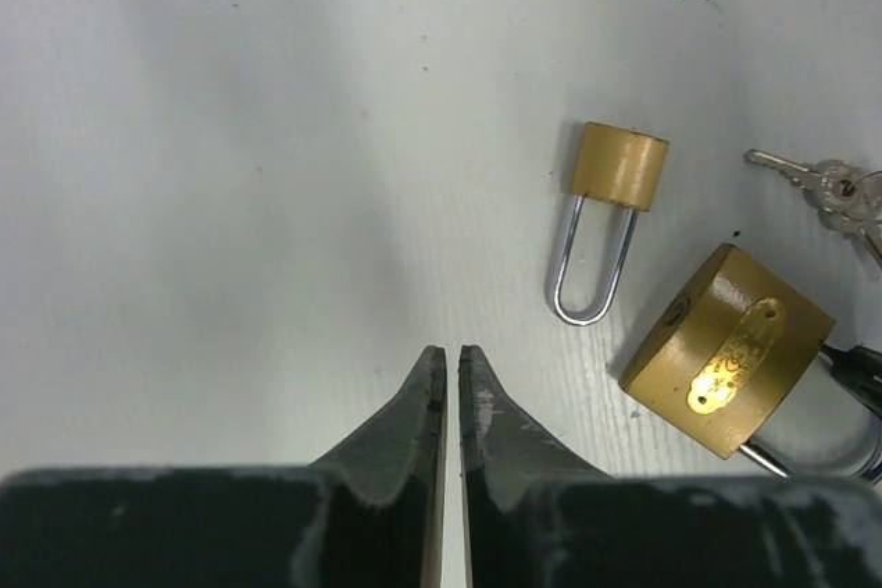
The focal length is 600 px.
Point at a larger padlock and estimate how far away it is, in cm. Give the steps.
Location: (735, 338)
Edges: (694, 438), (795, 291)
Span in the image = √((795 - 694)² + (438 - 291)²) = 178 px
True span ≈ 6.4 cm
Depth = focal length × true span / span in the image = 600 × 6.4 / 178 = 21.6 cm
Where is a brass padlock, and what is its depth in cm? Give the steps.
Location: (621, 153)
Edges: (579, 325), (628, 129)
Span in the image = √((628 - 579)² + (325 - 129)²) = 202 px
True span ≈ 7.4 cm
Depth = focal length × true span / span in the image = 600 × 7.4 / 202 = 22.0 cm
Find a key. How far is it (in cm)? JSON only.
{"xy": [861, 230], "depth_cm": 22.3}
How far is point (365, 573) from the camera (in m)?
0.046
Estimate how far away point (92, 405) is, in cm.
23.2
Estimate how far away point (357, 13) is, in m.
0.213
